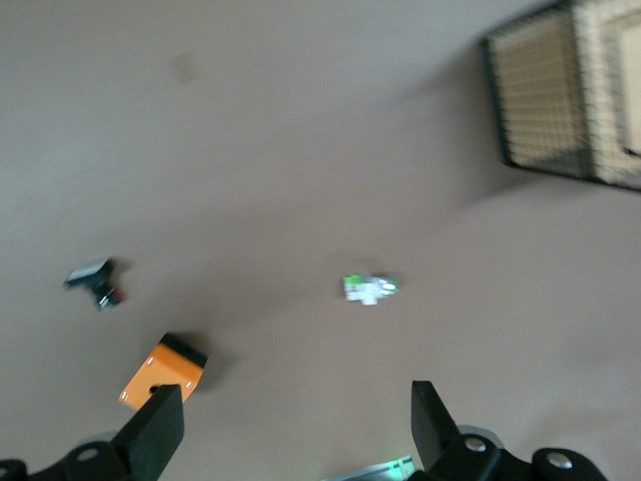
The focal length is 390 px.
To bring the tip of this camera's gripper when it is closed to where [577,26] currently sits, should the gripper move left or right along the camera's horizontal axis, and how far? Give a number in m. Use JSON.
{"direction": "right", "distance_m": 0.214}

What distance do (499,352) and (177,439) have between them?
548 mm

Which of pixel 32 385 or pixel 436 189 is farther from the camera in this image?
pixel 32 385

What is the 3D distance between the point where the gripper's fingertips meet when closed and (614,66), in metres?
0.351

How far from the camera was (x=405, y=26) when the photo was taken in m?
0.439

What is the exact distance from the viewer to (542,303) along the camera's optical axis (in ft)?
1.836

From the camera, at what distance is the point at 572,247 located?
1.753 feet

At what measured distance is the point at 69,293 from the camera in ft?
1.707

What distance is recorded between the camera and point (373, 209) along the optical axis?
50.5cm

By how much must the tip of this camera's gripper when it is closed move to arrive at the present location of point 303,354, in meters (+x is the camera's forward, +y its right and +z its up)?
(0.403, -0.019, -0.097)

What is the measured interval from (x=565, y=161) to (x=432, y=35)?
205 mm

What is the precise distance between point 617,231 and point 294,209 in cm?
44.4

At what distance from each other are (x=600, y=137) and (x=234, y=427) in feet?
1.962

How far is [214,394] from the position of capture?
58.2 centimetres

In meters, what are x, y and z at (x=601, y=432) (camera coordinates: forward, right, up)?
(0.640, 0.462, -0.311)

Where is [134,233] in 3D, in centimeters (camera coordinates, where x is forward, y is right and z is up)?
(49.9, -24.4, 1.4)

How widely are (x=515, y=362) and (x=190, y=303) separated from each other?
48.9 centimetres

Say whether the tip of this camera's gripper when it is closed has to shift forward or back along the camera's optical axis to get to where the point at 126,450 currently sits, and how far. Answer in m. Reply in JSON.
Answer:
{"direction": "back", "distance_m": 0.052}

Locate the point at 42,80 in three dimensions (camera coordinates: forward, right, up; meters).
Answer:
(0.438, -0.320, 0.187)

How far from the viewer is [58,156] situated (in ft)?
1.525

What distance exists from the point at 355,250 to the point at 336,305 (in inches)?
3.34

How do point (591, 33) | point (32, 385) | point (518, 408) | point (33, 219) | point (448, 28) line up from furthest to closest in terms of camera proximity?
1. point (518, 408)
2. point (32, 385)
3. point (33, 219)
4. point (448, 28)
5. point (591, 33)

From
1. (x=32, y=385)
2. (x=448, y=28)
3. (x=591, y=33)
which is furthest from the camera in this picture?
(x=32, y=385)

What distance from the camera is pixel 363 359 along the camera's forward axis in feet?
1.887

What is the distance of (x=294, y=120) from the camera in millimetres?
465

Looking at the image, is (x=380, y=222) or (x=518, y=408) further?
(x=518, y=408)

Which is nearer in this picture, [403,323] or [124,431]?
[124,431]
